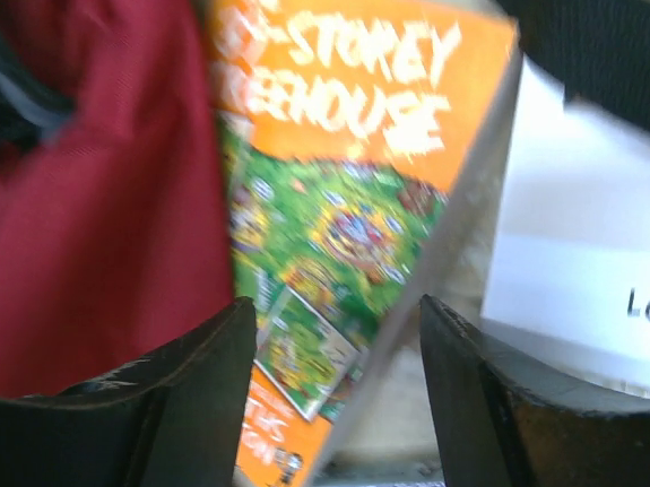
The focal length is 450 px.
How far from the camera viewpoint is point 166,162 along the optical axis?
196 millimetres

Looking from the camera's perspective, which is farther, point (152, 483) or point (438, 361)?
point (438, 361)

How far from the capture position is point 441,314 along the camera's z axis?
124 millimetres

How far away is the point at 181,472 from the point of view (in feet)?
0.266

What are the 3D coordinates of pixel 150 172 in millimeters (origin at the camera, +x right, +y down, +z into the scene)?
(-75, -31, 194)

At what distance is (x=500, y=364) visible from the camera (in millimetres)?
87

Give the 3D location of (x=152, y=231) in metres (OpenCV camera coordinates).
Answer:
(-0.078, -0.006, 0.203)

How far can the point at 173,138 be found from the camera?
193 millimetres

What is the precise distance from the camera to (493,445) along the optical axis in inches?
2.98

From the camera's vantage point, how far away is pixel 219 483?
0.106 metres

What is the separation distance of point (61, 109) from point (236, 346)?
0.453 ft

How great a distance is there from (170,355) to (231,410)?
32 mm

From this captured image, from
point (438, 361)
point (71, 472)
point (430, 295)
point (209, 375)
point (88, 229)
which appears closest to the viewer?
point (71, 472)

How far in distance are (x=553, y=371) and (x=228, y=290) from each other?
140 mm

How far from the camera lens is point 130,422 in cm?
6.2

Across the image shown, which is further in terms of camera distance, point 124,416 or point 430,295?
point 430,295

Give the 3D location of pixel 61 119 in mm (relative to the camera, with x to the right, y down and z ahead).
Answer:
(-110, -52, 190)

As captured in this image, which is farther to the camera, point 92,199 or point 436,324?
point 92,199

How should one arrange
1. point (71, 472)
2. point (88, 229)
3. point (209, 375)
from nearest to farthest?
point (71, 472) → point (209, 375) → point (88, 229)

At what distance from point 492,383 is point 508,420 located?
10 millimetres

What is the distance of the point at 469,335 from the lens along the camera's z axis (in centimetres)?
10.5

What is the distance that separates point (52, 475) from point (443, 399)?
8.8 centimetres
